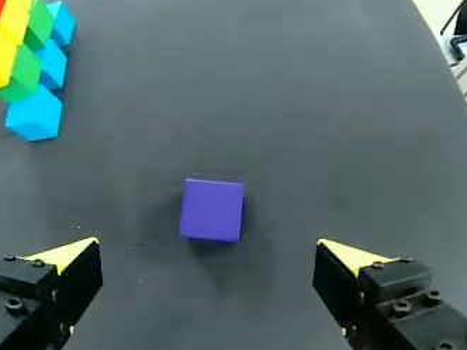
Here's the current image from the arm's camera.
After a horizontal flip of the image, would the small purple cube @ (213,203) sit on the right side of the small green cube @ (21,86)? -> no
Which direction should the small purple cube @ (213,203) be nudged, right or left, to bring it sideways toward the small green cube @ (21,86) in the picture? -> left
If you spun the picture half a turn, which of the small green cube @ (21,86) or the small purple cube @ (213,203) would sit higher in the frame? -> the small purple cube
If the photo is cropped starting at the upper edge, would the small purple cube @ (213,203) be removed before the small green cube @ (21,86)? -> no
